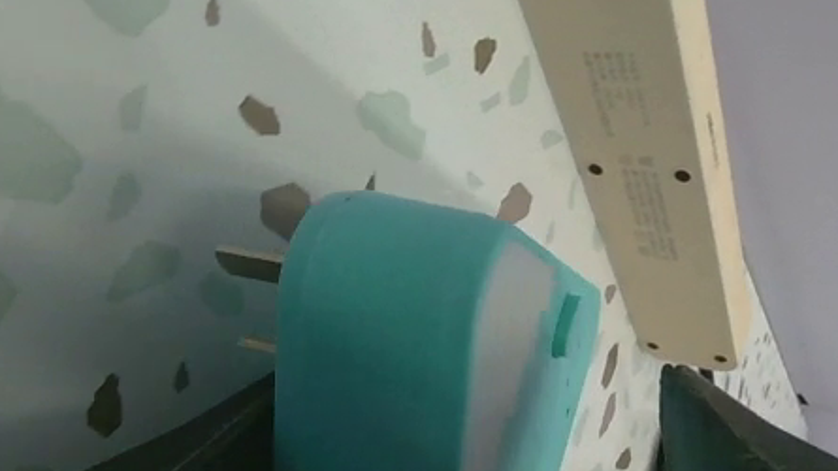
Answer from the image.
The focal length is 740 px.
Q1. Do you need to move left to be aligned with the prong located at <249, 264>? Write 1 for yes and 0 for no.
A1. 1

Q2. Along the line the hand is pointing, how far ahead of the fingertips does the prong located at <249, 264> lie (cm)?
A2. 1.4 centimeters forward.

